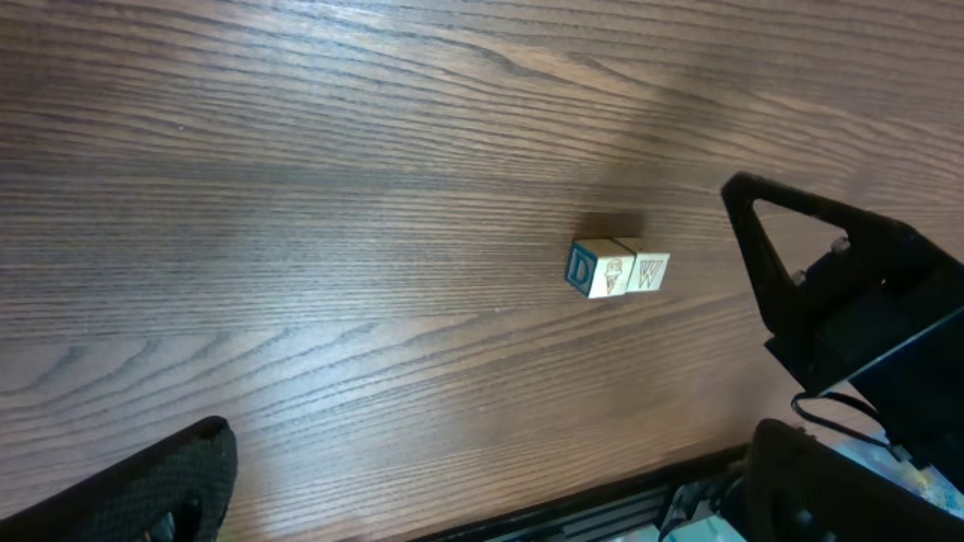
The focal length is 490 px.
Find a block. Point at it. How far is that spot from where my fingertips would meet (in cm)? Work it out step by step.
Where the fingertips would meet: pixel (478, 445), depth ≈ 9.5 cm
Block: pixel (600, 261), depth ≈ 30.5 cm
Forward = object depth − fingertip depth = 30.5 − 9.5 = 21.0 cm
Right of the fingertips ≈ 7.4 cm
Down from the fingertips ≈ -4.1 cm
Total distance = √(forward² + right² + down²) = √(21.0² + 7.4² + (-4.1)²) = 22.6 cm
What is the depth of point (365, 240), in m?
0.268
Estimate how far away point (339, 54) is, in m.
0.224
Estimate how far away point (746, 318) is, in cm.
45.9
